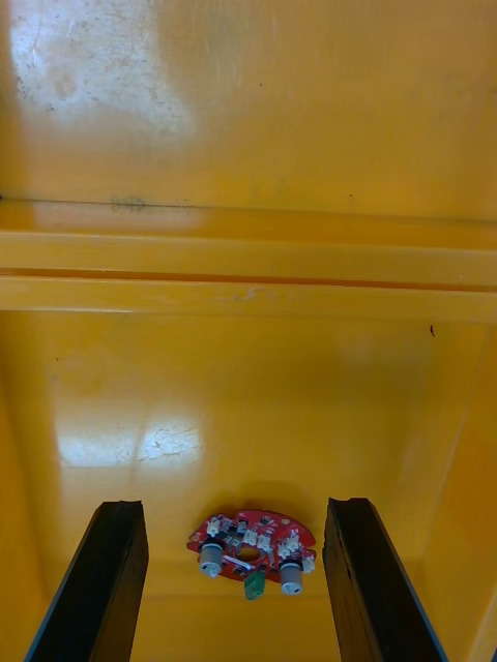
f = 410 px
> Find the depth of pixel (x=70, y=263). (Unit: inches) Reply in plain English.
6in from the camera.
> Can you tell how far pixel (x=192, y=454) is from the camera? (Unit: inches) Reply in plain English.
Close to 11in.
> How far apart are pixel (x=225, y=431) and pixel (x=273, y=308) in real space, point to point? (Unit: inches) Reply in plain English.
About 5in, straight-line.
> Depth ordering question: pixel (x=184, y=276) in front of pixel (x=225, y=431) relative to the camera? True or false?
True
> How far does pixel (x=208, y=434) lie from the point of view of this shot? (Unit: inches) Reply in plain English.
11in.
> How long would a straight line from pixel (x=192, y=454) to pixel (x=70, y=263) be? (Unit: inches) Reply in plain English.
Looks like 6in.
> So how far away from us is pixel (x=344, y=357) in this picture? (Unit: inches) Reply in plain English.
About 10in.
